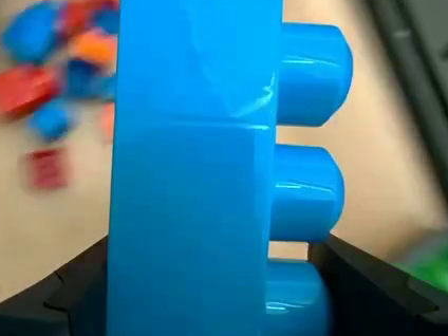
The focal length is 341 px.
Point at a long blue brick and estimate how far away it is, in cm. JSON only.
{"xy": [197, 173], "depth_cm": 7.6}
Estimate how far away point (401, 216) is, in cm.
41.2
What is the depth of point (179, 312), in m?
0.076
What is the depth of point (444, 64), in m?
0.420
